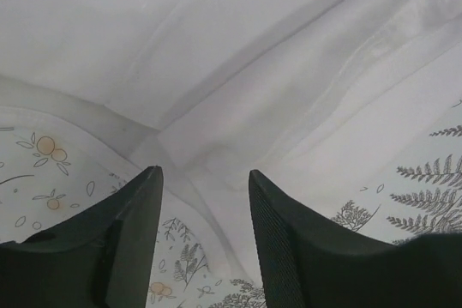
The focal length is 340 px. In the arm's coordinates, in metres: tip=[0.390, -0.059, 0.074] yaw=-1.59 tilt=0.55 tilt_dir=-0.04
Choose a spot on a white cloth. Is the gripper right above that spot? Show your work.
White cloth: at (228, 41)
Spot straight below the gripper: (203, 131)
Gap right in the picture ≈ 0.014 m
Gap up in the picture ≈ 0.053 m
Picture right, in the arm's axes = (cos(yaw), sin(yaw)) = (cos(-1.59), sin(-1.59)) = (-0.019, -1.000)
Picture up, in the arm's axes = (-sin(yaw), cos(yaw)) = (1.000, -0.019)
Move = gap right · picture right + gap up · picture up = 0.014 · (-0.019, -1.000) + 0.053 · (1.000, -0.019) = (0.053, -0.015) m
New position = tip + move = (0.390, -0.059) + (0.053, -0.015) = (0.443, -0.074) m
Length of the move = √(0.053² + (-0.015)²) = 0.055 m
Lined up (within 0.02 m)? 0.055 ≥ 0.02, so no
